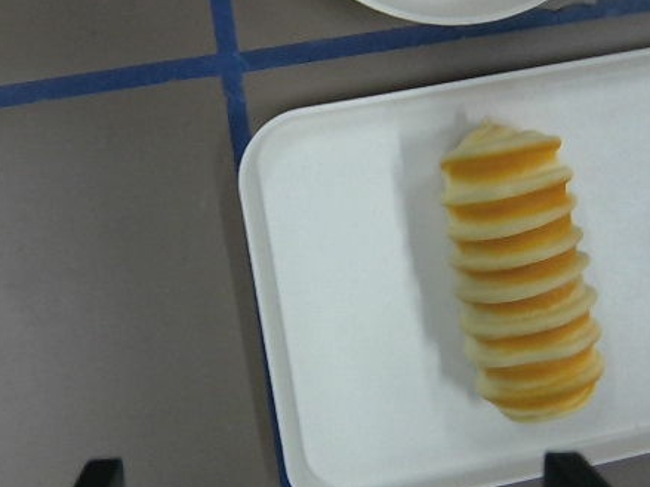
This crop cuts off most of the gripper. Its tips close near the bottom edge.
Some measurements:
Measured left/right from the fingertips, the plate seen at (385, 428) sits 5 centimeters right.
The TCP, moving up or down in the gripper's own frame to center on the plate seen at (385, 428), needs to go 8 centimeters down.
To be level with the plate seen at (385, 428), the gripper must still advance 21 centimeters.
